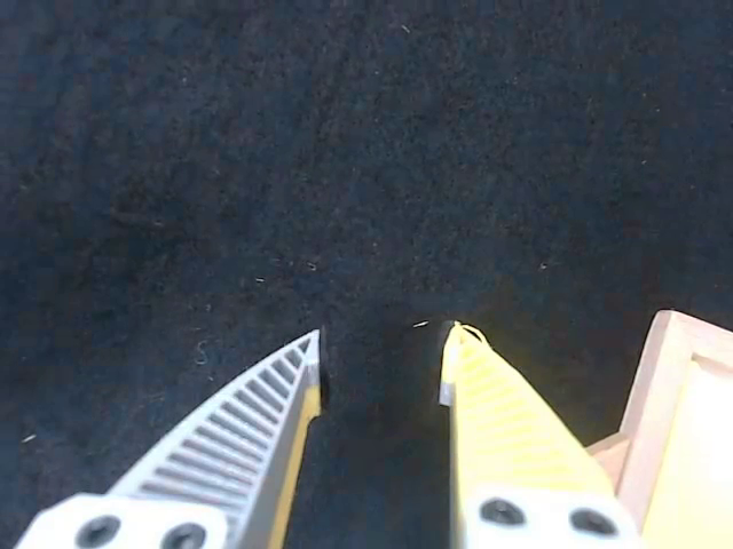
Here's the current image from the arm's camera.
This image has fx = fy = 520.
distance from camera to the spot at pixel x=438, y=353?
a. 0.240 m
b. 0.144 m
-> b
Camera distance of the spot at pixel x=590, y=416?
a. 0.229 m
b. 0.361 m
c. 0.092 m
d. 0.145 m
-> d
Say whether the spot at pixel x=288, y=246 sits closer to the lens than the spot at pixel x=245, y=422 does.
a. No
b. Yes
-> a
Quick one: depth of the spot at pixel x=81, y=352?
a. 0.138 m
b. 0.074 m
-> a
Between the spot at pixel x=245, y=422 and the spot at pixel x=288, y=246, how far is it?
a. 0.059 m
b. 0.153 m
c. 0.095 m
d. 0.247 m
-> a
What's the camera's distance to the spot at pixel x=652, y=170?
a. 0.152 m
b. 0.107 m
-> a
Tell me the distance between the camera and the spot at pixel x=254, y=130.
a. 0.068 m
b. 0.032 m
c. 0.147 m
d. 0.015 m
-> c
